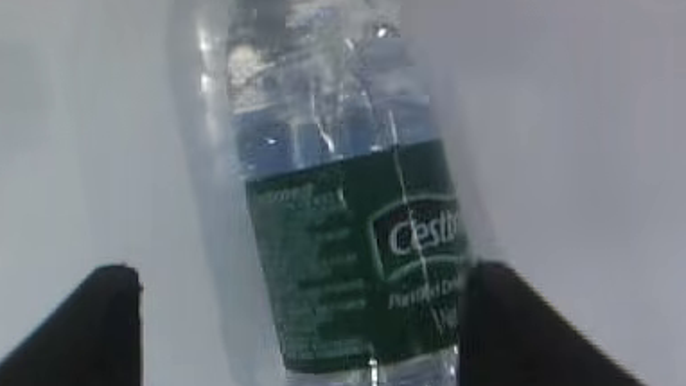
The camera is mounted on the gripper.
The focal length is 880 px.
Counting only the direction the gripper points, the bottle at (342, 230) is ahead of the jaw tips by 10.1 centimetres.
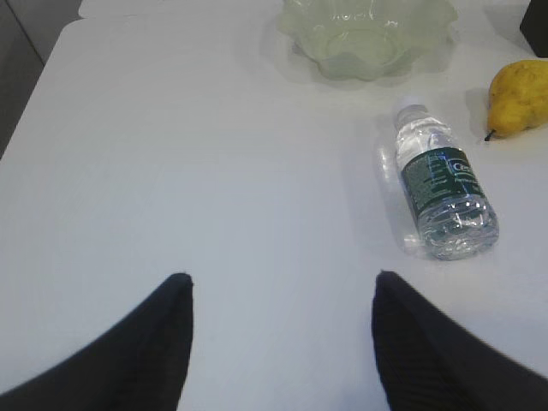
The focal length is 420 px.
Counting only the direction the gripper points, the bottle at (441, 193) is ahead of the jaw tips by 22.6 centimetres.
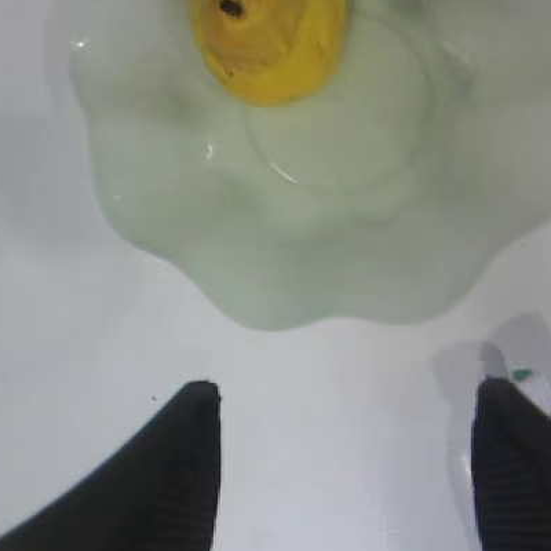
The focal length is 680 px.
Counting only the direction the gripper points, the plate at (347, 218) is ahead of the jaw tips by 21.2 centimetres.
